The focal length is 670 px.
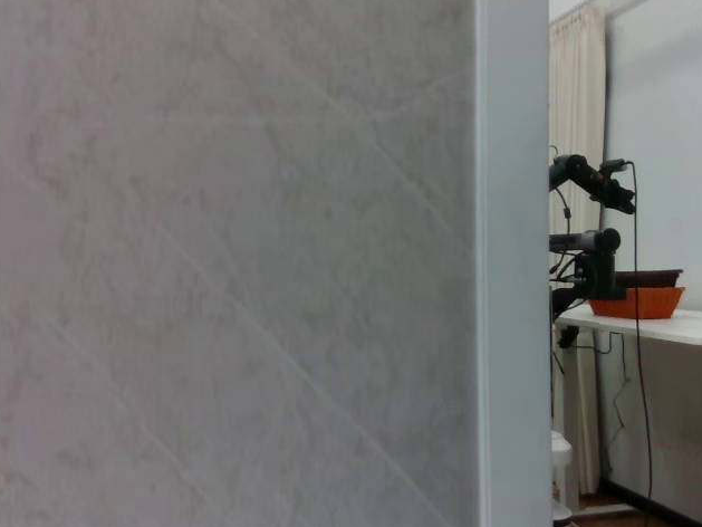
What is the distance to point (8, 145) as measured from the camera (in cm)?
43.3

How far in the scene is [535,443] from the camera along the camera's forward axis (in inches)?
20.52

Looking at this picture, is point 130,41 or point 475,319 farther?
point 475,319

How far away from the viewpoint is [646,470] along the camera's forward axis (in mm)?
2605

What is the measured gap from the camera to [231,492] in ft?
1.55

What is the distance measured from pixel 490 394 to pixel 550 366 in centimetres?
5.6

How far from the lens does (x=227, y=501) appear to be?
0.47 m

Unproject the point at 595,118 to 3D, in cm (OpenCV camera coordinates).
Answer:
(96.9, -57.3, 269.4)

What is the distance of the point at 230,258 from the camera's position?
0.47 m

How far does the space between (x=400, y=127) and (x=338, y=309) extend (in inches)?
5.54

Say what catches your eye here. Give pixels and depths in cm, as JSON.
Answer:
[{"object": "orange basket", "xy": [650, 302], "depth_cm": 199.5}]

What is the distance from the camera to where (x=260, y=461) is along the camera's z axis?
47.6cm

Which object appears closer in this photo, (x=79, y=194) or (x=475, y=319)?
(x=79, y=194)

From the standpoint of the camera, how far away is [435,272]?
1.658 ft

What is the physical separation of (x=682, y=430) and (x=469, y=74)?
2299 mm

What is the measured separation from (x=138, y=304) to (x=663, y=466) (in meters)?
2.53

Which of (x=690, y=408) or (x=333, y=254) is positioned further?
(x=690, y=408)

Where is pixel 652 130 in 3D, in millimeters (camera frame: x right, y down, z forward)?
(1104, -489, 2492)
